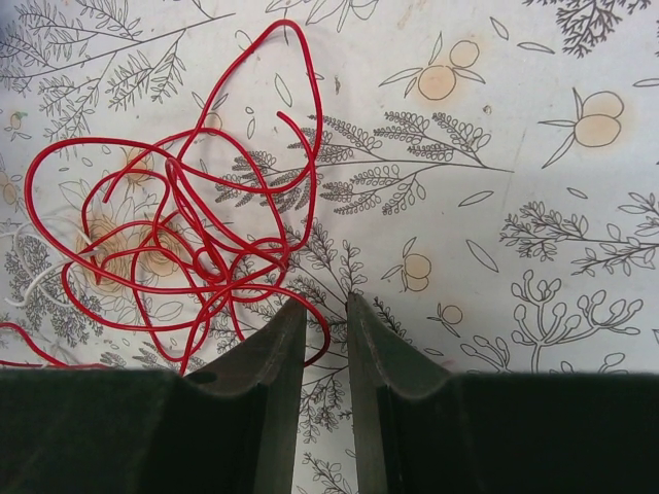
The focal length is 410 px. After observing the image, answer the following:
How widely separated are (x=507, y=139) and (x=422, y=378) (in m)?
0.083

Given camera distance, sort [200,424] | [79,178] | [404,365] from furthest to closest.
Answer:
[79,178]
[404,365]
[200,424]

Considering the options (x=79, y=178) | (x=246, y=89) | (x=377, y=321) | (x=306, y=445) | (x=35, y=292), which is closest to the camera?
(x=377, y=321)

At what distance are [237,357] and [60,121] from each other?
18.4 centimetres

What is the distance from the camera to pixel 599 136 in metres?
0.112

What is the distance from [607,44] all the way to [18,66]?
25.7 cm

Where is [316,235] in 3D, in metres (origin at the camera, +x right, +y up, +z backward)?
(-0.005, 0.006, -0.154)

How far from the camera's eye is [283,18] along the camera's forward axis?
0.143 m

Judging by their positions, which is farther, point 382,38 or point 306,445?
point 306,445

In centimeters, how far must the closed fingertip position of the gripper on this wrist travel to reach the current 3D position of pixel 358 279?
1.5

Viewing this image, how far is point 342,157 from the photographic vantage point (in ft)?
0.473

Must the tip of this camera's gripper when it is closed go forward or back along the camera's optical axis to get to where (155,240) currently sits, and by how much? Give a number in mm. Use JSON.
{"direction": "forward", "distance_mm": 36}

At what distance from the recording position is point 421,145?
13.2 centimetres

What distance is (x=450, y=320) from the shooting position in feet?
0.457

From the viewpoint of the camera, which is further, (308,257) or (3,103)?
(3,103)

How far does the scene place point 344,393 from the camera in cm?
16.2

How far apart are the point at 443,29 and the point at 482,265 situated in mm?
75

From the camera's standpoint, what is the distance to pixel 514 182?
123mm

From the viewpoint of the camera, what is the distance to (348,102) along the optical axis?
0.139 meters

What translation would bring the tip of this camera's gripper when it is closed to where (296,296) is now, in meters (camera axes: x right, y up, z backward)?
(-0.011, 0.002, 0.000)

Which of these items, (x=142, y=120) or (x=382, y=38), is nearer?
(x=382, y=38)

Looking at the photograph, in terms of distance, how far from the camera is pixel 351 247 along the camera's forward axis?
14.9 cm

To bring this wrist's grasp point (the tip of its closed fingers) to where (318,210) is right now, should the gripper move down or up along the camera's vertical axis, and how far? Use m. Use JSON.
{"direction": "up", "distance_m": 0.034}

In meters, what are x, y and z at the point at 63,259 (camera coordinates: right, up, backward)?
(-0.145, -0.005, -0.219)

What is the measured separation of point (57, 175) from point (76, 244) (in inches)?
1.46

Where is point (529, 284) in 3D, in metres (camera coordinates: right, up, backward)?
(0.063, -0.010, -0.127)
